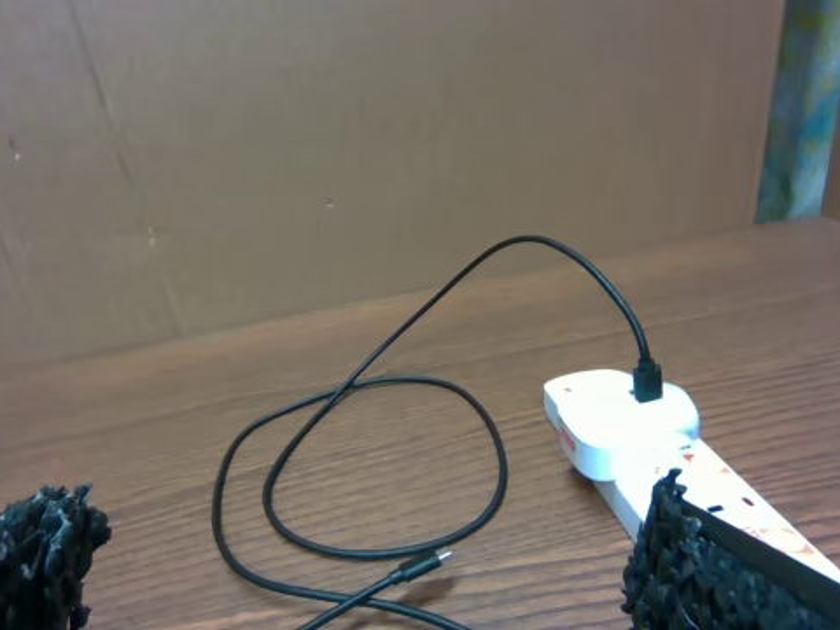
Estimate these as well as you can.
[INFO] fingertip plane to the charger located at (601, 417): 19.0 centimetres
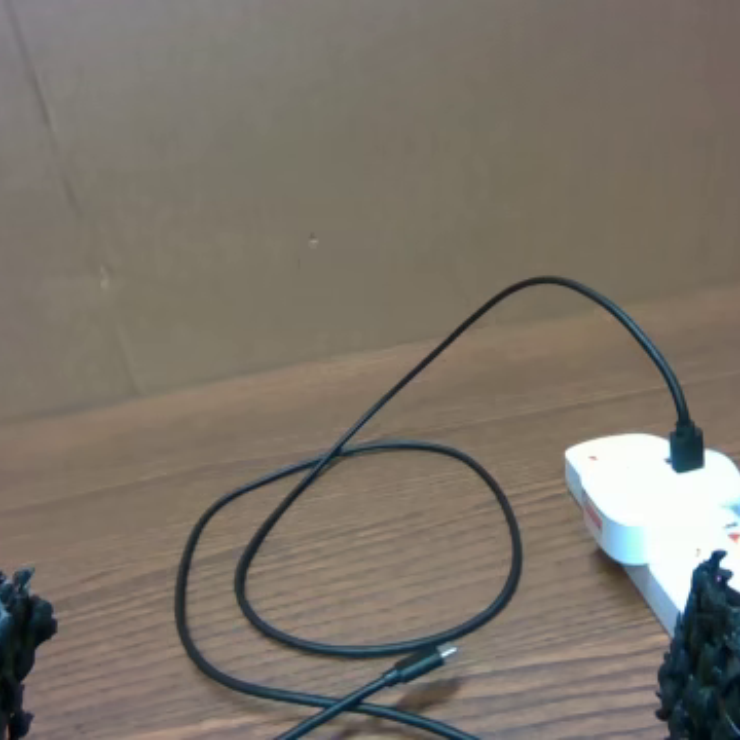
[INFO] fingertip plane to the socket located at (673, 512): 17.0 centimetres
